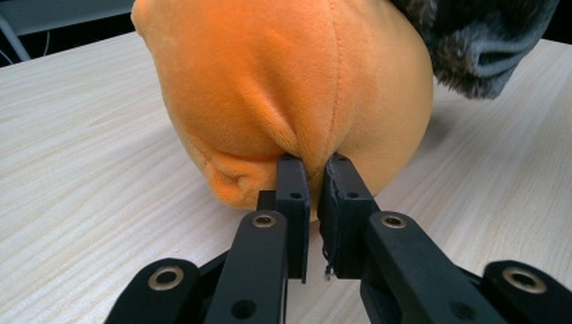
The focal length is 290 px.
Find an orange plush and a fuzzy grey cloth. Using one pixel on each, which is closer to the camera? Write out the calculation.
Orange plush: at (297, 77), depth ≈ 9.9 cm
Fuzzy grey cloth: at (482, 34), depth ≈ 12.7 cm
Depths: 9.9 < 12.7
Answer: orange plush
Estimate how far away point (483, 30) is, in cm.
12.7
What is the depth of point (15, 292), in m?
0.127
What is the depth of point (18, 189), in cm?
17.1
